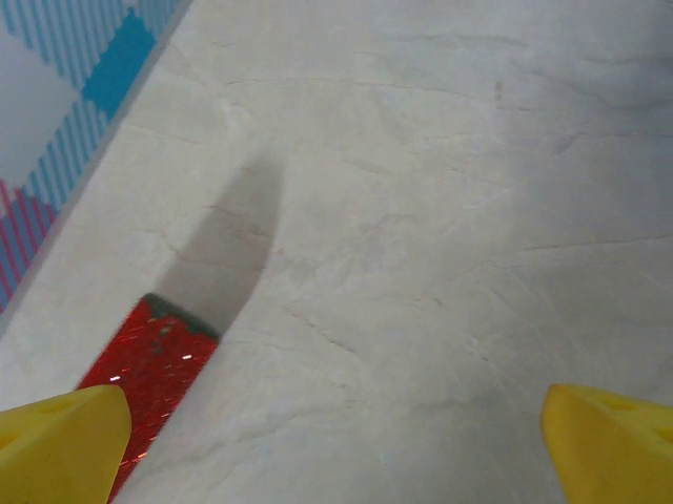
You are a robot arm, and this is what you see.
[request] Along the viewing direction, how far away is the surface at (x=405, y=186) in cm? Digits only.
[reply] 19.2
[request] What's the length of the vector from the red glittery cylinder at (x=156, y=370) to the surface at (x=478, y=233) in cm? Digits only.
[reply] 14.3
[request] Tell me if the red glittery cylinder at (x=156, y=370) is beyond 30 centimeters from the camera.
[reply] no
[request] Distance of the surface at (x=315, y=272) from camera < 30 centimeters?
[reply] yes
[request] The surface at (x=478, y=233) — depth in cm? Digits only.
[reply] 17.4
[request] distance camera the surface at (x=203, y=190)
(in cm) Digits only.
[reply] 22.7
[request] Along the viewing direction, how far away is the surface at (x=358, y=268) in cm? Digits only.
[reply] 18.4
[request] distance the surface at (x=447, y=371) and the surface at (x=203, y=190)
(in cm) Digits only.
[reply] 15.6
